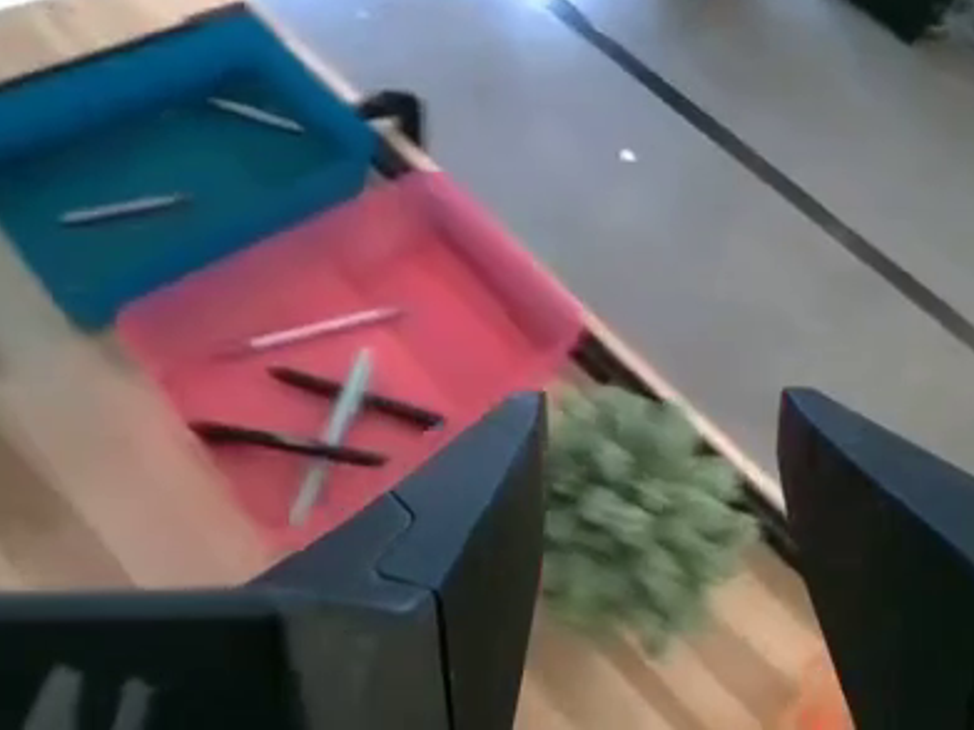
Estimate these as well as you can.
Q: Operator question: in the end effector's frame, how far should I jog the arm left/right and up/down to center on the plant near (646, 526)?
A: Right by 1.4 centimetres, then down by 21.3 centimetres.
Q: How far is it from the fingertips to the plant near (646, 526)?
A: 33.4 centimetres.
